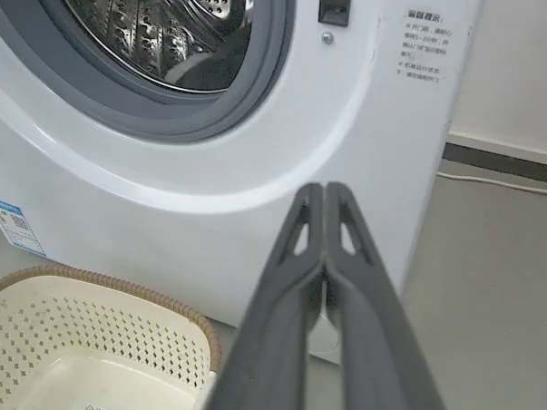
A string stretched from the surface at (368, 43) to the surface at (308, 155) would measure 12.1 centimetres.
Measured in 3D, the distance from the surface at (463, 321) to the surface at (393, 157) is 43.2 centimetres.
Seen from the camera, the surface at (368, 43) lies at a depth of 30.7 centimetres.
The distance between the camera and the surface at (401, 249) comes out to 40.5 centimetres.
